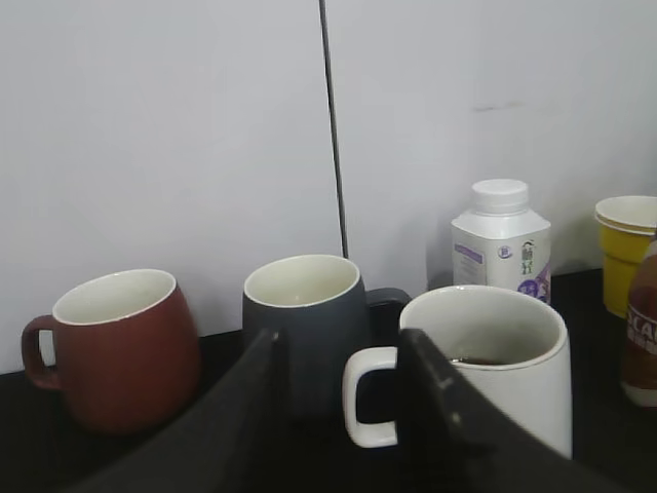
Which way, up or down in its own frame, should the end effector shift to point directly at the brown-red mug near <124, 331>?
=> down
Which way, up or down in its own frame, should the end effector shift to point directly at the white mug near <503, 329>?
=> down
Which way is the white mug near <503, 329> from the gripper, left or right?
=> right
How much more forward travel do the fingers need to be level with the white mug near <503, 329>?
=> 5.1 inches
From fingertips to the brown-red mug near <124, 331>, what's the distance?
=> 9.2 inches
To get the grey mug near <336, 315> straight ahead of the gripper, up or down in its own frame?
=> down
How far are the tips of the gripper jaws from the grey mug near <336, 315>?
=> 7.4 inches
